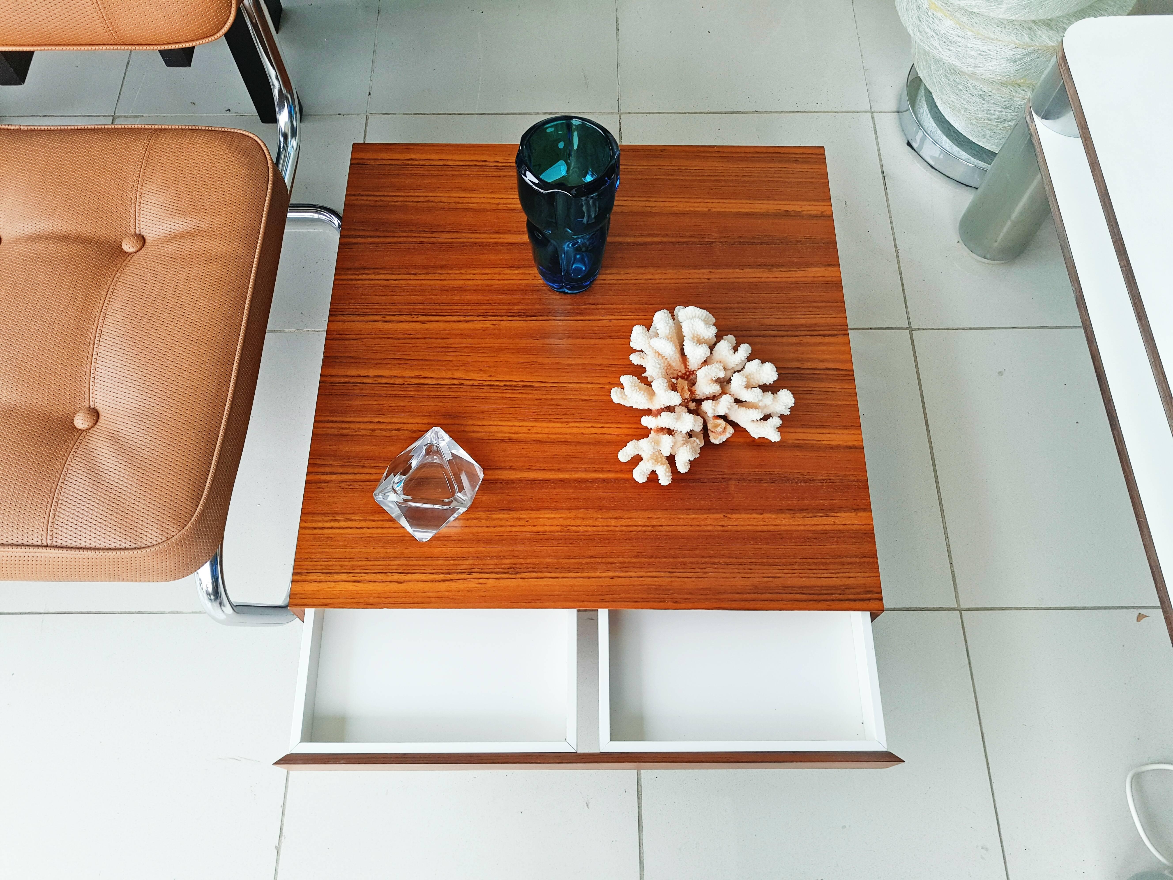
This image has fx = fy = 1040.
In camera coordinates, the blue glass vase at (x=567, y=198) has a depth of 1.066m.
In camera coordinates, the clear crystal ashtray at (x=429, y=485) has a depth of 1.131m.
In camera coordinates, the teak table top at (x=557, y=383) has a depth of 1.205m.
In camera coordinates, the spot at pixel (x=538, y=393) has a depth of 1.199m.
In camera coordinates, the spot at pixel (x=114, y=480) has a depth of 1.129m.
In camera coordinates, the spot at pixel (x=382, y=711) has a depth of 1.170m.
